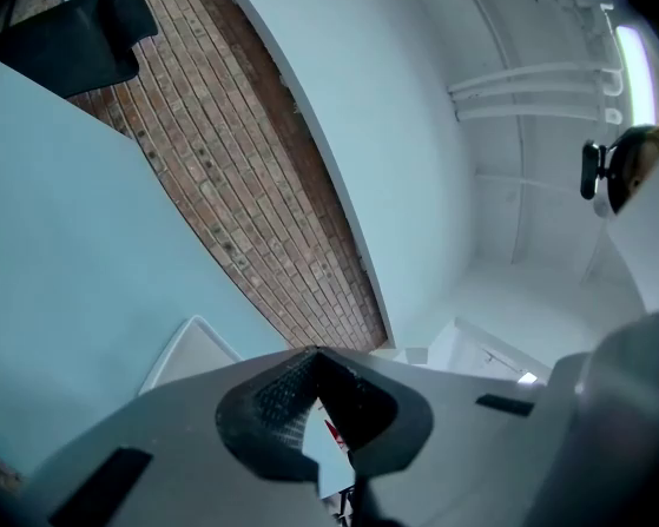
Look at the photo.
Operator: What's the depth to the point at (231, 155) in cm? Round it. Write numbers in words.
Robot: sixty-four centimetres
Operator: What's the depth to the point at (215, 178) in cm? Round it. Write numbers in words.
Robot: sixty-four centimetres
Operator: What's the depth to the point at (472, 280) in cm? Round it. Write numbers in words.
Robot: one hundred ninety-one centimetres
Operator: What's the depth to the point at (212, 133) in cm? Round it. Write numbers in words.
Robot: fifty-seven centimetres
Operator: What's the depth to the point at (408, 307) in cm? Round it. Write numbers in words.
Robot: one hundred forty-seven centimetres
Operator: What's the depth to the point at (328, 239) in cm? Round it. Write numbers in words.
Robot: one hundred two centimetres
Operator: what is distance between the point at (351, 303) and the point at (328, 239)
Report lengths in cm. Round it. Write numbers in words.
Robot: fifty-four centimetres
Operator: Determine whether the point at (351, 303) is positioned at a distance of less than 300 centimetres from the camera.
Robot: yep
